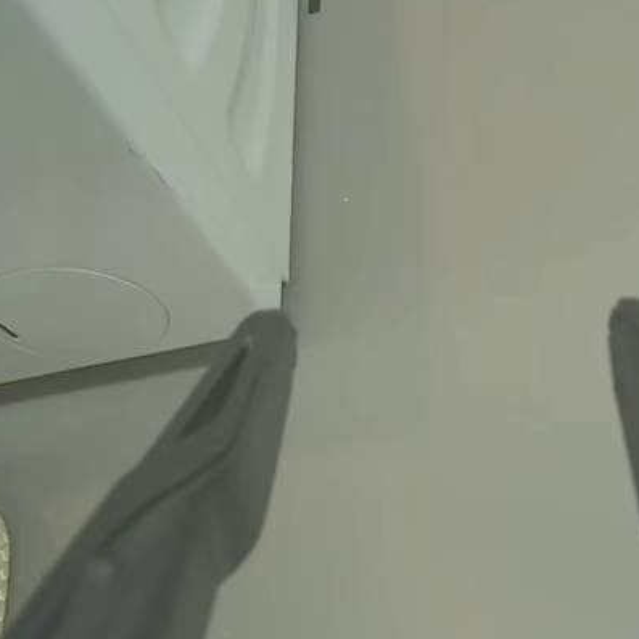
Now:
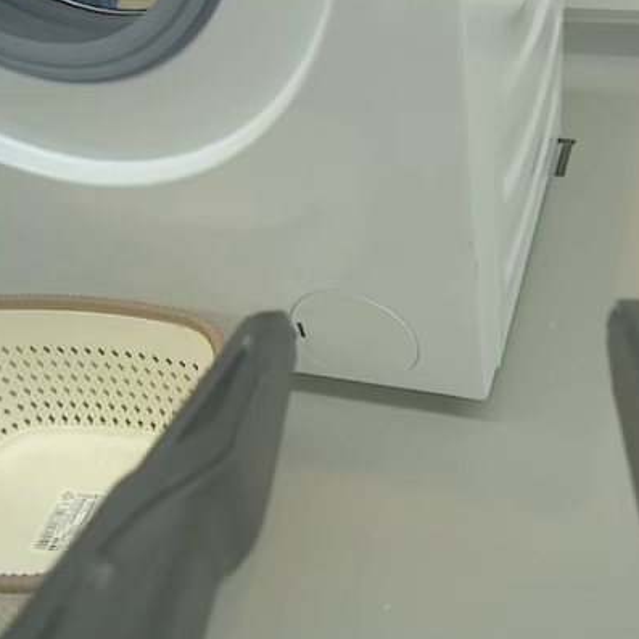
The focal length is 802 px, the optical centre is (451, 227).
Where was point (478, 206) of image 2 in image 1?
[121, 102]
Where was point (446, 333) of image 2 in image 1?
[182, 272]
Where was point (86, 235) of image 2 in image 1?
out of view
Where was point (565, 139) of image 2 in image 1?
out of view
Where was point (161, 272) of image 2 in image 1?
out of view
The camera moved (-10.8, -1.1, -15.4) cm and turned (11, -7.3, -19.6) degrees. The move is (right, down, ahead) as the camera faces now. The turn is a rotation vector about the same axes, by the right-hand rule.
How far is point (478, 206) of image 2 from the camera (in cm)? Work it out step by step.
In image 1: (121, 102)
Lens distortion: small
With the camera's turn undone = (121, 102) rotated by (-11, 7.3, 19.6) degrees = (271, 176)
Disparity in x = 271 - 478 = -207 px
Pixels from centre = 271 - 451 = -180 px
Depth = (focal length · move right - pixels from centre · move ahead) / disparity = (802 · (-10.8) - (-180) · (-15.4)) / (-207) = (-8661.6 - 2772) / (-207) = -11433.6 / (-207) = 55.2 cm
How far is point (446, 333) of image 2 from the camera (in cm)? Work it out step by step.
In image 1: (182, 272)
Lens distortion: small
With the camera's turn undone = (182, 272) rotated by (-11, 7.3, 19.6) degrees = (261, 347)
Disparity in x = 261 - 446 = -185 px
Pixels from centre = 261 - 451 = -190 px
Depth = (focal length · move right - pixels from centre · move ahead) / disparity = (802 · (-10.8) - (-190) · (-15.4)) / (-185) = (-8661.6 - 2926) / (-185) = -11587.6 / (-185) = 62.6 cm
